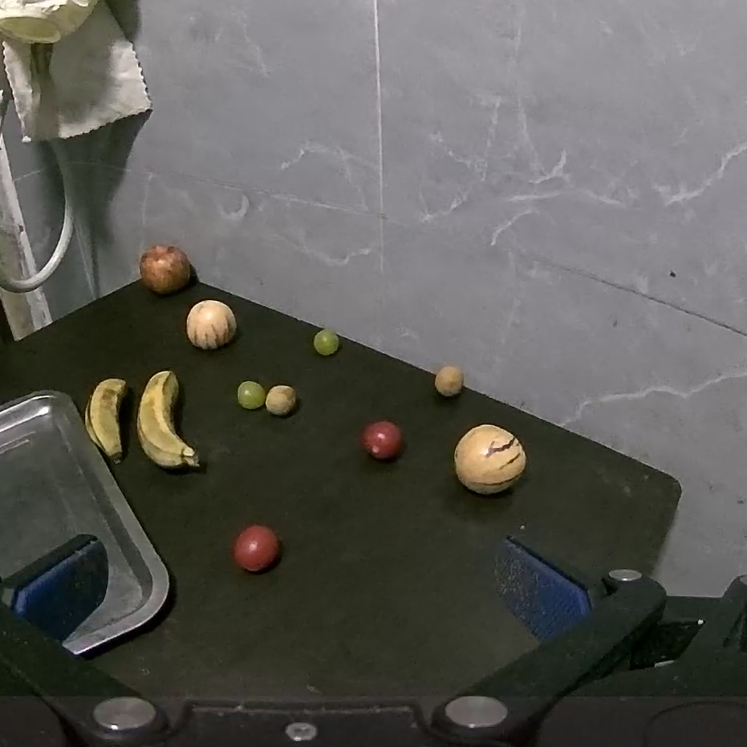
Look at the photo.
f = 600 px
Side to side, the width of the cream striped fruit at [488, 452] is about 2.0 inches.
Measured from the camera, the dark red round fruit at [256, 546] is 15.4 inches away.
